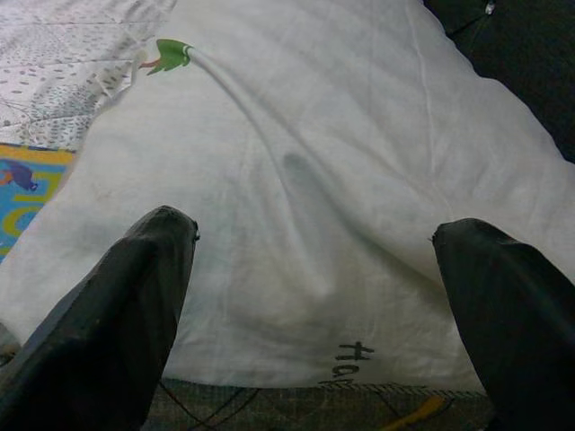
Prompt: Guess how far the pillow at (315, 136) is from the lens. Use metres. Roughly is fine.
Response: roughly 0.19m

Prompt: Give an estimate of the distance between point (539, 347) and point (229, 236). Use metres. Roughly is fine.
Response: roughly 0.14m

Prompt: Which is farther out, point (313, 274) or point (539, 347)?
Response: point (313, 274)

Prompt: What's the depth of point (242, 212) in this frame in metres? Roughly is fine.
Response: roughly 0.18m

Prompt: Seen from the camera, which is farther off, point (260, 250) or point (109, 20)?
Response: point (109, 20)

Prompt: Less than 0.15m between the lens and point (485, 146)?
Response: no

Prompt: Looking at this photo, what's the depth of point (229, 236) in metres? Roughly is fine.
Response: roughly 0.19m

